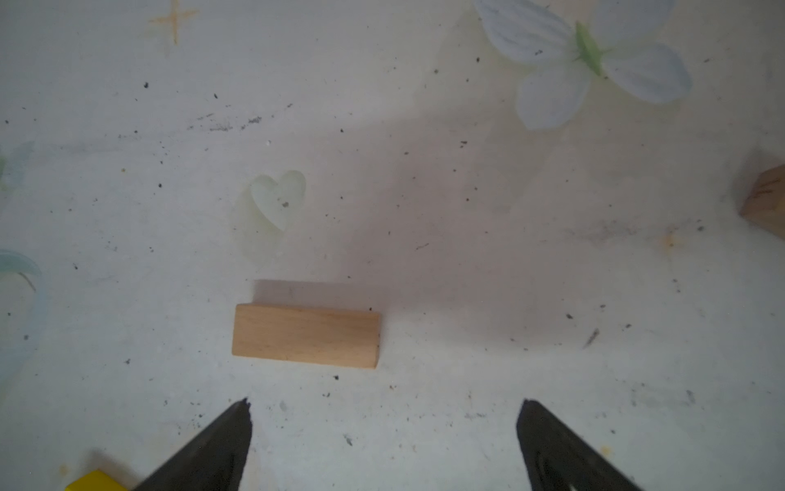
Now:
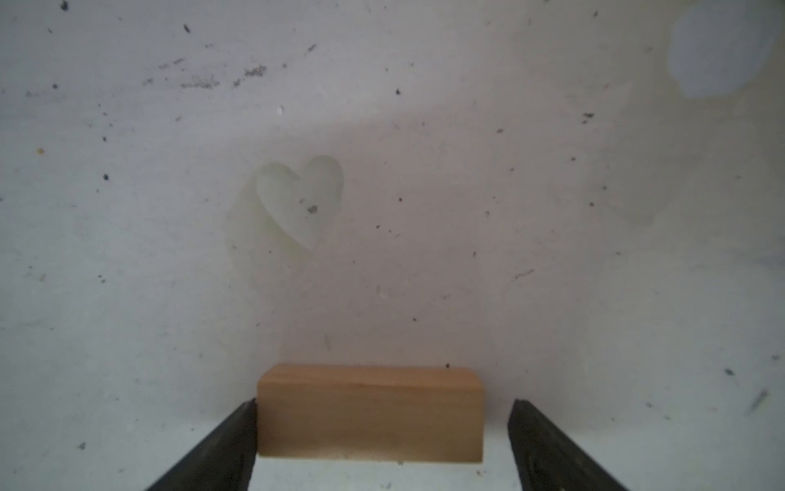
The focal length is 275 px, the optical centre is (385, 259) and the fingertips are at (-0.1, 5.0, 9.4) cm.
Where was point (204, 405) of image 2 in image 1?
[207, 333]
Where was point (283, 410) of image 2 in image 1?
[249, 324]
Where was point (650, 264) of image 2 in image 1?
[508, 239]
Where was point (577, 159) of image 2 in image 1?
[457, 170]
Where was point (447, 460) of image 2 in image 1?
[353, 366]
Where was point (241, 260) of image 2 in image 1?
[238, 237]
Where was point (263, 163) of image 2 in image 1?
[256, 175]
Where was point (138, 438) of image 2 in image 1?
[164, 356]
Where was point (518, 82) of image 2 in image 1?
[418, 123]
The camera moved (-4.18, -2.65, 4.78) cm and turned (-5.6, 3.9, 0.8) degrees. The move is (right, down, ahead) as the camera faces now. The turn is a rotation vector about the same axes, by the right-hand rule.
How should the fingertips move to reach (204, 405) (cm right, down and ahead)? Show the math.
Same point in image 1: (207, 333)
Lens distortion: small
With the camera's turn undone = (207, 333) rotated by (5.6, -3.9, -0.8) degrees = (184, 310)
Shift in y = 310 - 405 = -95 px
Pixels from centre = 310 - 259 = 51 px
Depth = (focal length · move down - pixels from centre · move ahead) / shift = (275 · (-2.65) - 51 · 4.78) / (-95) = (-728.75 - 243.78) / (-95) = -972.53 / (-95) = 10.2 cm
Right of the camera ≈ -6.7 cm
Down from the camera ≈ 5.0 cm
From the fingertips = (right, down, depth) - fingertips = (-6.7, 5.0, 10.2) - (-0.1, 5.0, 9.4) = (-6.6, 0.0, 0.8) cm
If I closed now, would that point be between the fingertips? no
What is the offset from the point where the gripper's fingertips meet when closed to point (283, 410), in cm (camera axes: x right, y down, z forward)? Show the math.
Same point in image 1: (249, 324)
Lens distortion: small
With the camera's turn undone = (249, 324) rotated by (5.6, -3.9, -0.8) degrees = (228, 300)
Shift in y = 300 - 410 = -110 px
Pixels from centre = 300 - 259 = 41 px
Depth = (focal length · move down - pixels from centre · move ahead) / shift = (275 · (-2.65) - 41 · 4.78) / (-110) = (-728.75 - 195.98) / (-110) = -924.73 / (-110) = 8.4 cm
Right of the camera ≈ -3.1 cm
Down from the camera ≈ 4.3 cm
From the fingertips = (right, down, depth) - fingertips = (-3.1, 4.3, 8.4) - (-0.1, 5.0, 9.4) = (-3.0, -0.7, -1.0) cm
If I closed now, would that point be between the fingertips? maybe
